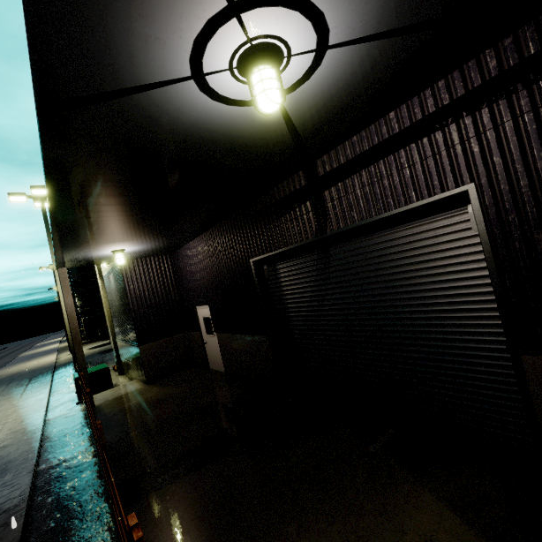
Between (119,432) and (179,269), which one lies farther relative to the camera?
(179,269)

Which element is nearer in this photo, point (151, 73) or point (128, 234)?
point (151, 73)

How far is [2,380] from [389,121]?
31568 mm

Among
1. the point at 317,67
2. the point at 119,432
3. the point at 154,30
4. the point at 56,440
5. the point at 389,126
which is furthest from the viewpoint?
the point at 56,440

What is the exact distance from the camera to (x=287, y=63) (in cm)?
258

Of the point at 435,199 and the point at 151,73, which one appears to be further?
the point at 435,199

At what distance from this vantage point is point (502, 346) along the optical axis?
12.1 ft

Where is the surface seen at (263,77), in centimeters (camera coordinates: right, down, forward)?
(-6, -166, 240)

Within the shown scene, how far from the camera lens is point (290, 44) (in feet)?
7.80

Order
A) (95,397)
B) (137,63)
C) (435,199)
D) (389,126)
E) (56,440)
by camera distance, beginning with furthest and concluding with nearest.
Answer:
(95,397)
(56,440)
(389,126)
(435,199)
(137,63)

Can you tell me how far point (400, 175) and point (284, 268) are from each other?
348 cm

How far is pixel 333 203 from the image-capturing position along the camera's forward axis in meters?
5.06

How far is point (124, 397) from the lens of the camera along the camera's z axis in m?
10.0

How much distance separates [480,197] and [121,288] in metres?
12.2

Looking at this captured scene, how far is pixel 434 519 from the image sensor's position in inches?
123

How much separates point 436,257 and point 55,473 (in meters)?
9.41

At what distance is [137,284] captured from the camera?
36.9ft

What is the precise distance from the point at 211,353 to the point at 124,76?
981cm

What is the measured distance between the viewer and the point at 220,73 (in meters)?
2.52

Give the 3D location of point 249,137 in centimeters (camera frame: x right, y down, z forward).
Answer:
(-29, -180, 377)

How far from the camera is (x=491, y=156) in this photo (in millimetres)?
3211

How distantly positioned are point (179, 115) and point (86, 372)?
9.92 meters

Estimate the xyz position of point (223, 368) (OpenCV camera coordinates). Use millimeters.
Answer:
(-1687, 3488, 10181)
